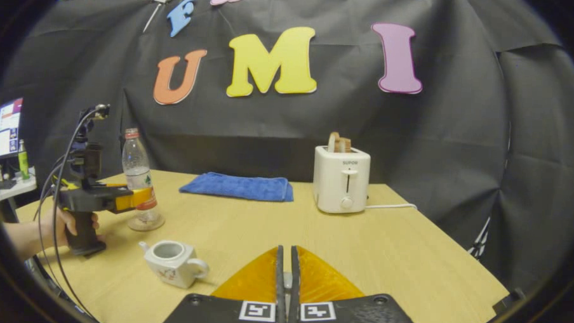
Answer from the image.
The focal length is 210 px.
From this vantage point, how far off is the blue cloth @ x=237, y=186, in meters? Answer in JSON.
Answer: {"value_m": 0.667}
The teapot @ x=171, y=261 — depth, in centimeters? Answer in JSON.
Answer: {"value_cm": 19.6}
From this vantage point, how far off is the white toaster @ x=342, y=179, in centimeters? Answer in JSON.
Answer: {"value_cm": 48.4}
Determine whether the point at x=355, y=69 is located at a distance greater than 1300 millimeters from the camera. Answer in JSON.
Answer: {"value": false}
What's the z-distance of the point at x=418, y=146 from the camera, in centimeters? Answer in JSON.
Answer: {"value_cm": 64.2}
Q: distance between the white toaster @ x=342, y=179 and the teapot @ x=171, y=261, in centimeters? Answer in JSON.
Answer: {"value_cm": 40.8}
